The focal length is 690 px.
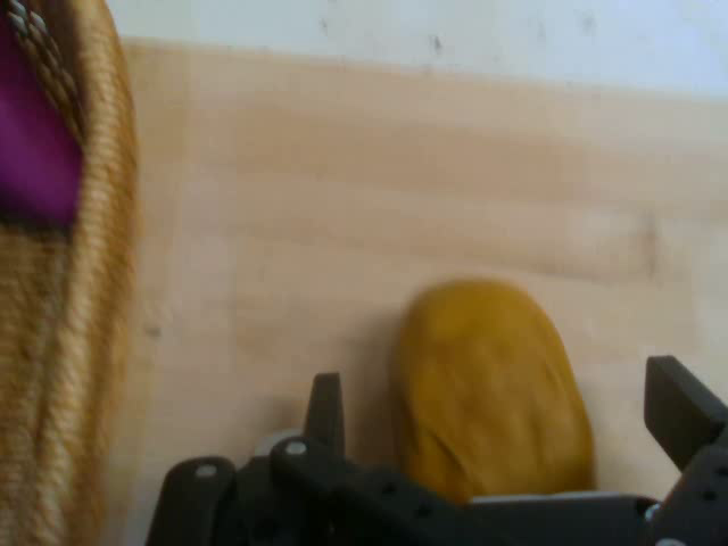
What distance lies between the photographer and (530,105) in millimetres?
246

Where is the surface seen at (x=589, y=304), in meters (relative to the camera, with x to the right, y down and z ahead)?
(0.073, 0.011, 0.226)

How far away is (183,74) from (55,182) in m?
0.063

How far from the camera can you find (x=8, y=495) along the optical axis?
0.658 ft

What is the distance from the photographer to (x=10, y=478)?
0.202 meters

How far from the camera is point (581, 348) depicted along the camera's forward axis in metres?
0.221

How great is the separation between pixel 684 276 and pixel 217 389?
0.156 metres

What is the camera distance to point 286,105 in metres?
0.243

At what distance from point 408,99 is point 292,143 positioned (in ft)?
0.145

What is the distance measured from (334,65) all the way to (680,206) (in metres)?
0.130

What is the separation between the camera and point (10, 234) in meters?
0.222

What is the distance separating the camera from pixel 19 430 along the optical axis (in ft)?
0.676

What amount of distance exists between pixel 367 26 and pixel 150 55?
7.9 cm

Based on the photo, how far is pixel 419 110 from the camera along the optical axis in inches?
9.55

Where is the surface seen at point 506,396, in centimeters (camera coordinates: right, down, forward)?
(3.5, 3.1, 17.1)

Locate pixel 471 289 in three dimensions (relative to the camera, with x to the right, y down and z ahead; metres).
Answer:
(0.029, 0.005, 0.187)

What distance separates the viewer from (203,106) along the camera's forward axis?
0.243m

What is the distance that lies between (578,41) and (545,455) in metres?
0.161
